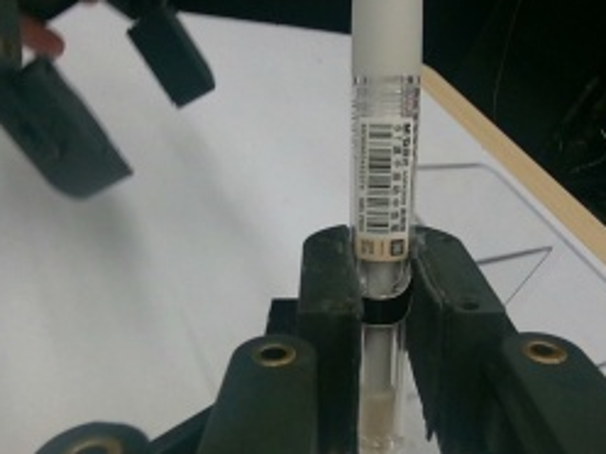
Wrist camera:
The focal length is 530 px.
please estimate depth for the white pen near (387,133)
approximately 86mm
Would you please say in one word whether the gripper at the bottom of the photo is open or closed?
Closed
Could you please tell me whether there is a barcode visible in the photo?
Yes, there is a barcode visible in the photo.
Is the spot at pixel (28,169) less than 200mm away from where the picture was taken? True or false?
false
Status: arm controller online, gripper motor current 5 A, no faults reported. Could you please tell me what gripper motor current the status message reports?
The status message reports a gripper motor current of 5 A.
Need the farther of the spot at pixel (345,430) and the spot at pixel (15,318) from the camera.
the spot at pixel (15,318)
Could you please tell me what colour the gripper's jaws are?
Dark grey or black
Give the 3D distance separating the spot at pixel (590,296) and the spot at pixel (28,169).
approximately 348mm
